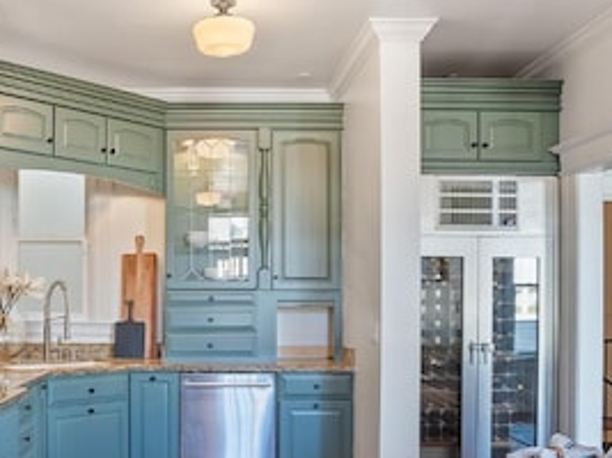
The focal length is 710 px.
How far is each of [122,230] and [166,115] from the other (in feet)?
2.51

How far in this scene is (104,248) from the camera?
441 centimetres

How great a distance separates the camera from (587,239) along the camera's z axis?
4.19 metres

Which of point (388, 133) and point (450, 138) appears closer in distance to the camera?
point (388, 133)

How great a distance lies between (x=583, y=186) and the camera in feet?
13.8

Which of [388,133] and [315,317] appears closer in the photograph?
[388,133]

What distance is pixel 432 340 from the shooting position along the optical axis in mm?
4238

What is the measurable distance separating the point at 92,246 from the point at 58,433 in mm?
1308

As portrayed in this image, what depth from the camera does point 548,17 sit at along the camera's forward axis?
12.6 ft

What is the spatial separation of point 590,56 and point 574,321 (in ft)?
4.60

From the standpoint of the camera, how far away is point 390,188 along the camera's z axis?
3.64 meters

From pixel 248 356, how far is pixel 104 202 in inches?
52.6

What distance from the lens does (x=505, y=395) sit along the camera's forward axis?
421 centimetres

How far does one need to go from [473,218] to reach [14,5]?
8.80 ft

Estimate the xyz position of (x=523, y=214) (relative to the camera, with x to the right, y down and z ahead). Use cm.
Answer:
(120, -6, 429)

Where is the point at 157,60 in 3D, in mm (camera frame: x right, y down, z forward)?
(-871, -956, 4146)

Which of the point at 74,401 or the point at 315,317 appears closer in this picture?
the point at 74,401

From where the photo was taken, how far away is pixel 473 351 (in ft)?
13.6

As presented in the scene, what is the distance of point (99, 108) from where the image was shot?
4068 millimetres

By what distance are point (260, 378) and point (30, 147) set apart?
1805 mm

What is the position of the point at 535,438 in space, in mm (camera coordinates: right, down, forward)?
(1274, 1200, 4161)
